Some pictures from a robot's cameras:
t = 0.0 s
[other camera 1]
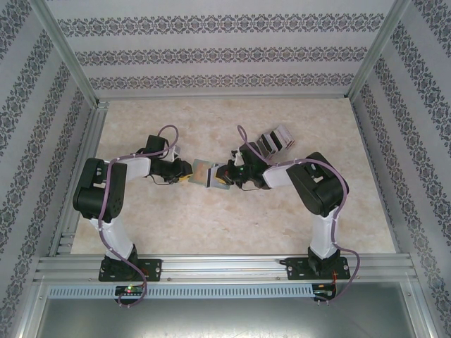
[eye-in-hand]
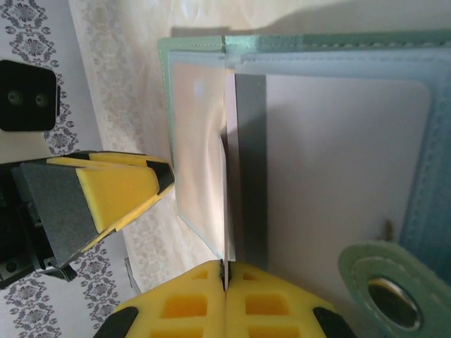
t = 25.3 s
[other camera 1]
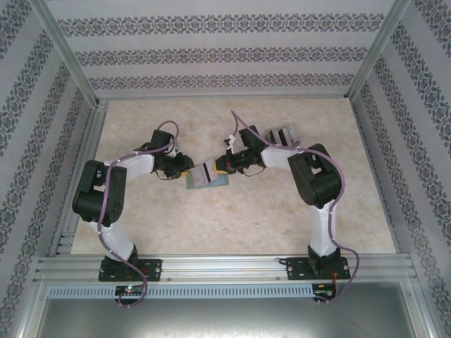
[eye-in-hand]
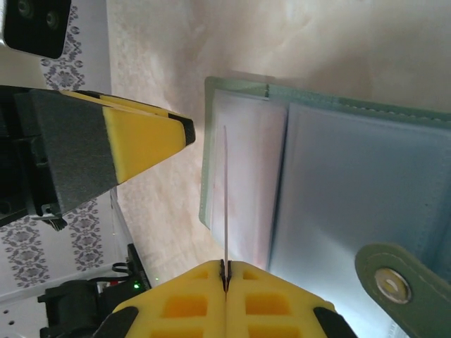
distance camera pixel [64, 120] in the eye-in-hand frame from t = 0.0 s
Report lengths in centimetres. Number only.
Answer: 56.3
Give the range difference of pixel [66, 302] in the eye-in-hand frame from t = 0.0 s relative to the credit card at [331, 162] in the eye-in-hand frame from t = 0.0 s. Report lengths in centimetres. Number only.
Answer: 54.4
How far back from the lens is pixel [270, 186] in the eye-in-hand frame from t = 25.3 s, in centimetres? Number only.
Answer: 14.3
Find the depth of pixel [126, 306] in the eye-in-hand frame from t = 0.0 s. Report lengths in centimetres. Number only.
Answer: 6.4
